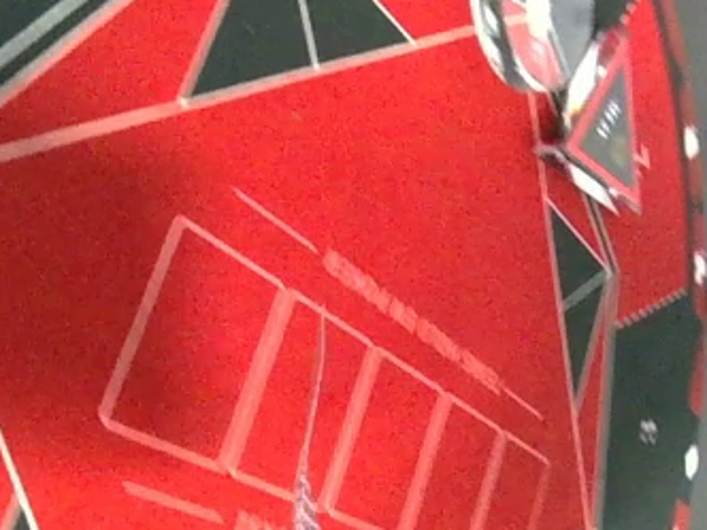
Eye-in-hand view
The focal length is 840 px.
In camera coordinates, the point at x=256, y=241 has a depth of 19.1cm.
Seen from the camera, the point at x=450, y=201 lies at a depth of 24.9cm.
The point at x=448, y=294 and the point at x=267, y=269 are 7.4cm apart.
